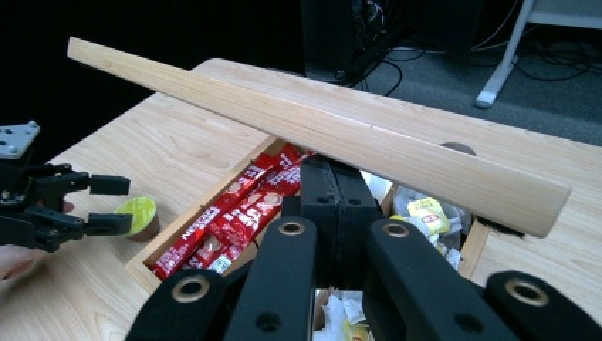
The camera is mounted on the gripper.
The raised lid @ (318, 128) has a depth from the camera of 10.0 cm.
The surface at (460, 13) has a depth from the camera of 143.6 cm.
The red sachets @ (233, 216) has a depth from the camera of 26.6 cm.
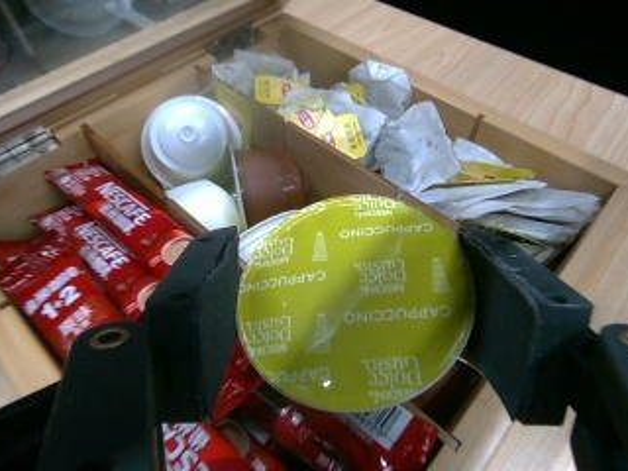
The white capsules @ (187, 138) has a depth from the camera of 20.1 cm.
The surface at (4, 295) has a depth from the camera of 14.8 cm.
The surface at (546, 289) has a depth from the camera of 7.0 cm.
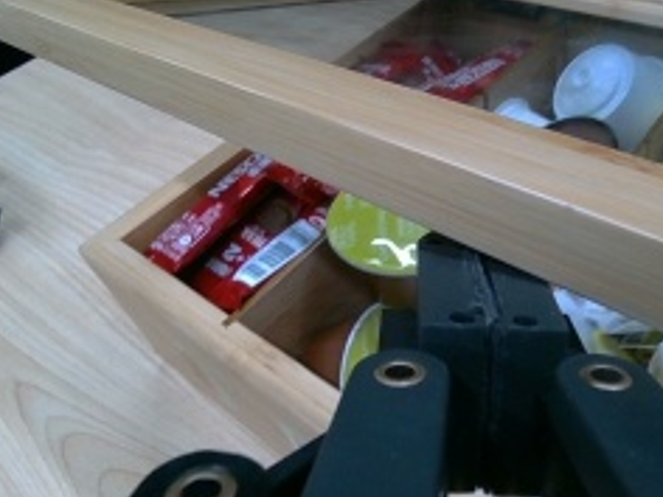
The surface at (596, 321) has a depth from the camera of 16.6 cm.
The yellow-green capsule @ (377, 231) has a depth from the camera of 19.1 cm.
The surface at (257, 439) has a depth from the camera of 24.8 cm.
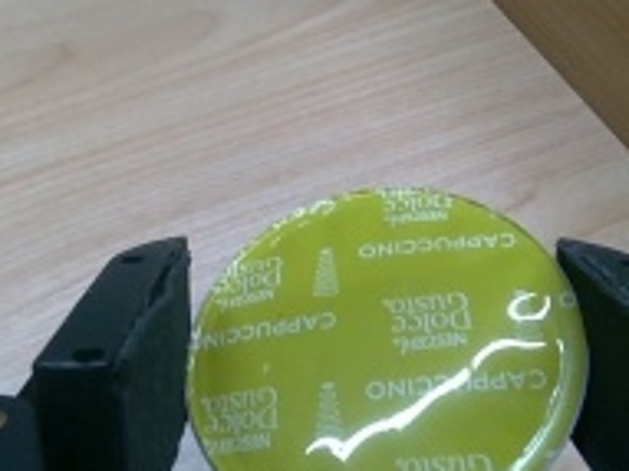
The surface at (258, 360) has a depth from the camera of 8.2 cm.
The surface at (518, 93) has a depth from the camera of 20.5 cm.
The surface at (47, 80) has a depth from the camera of 19.0 cm.
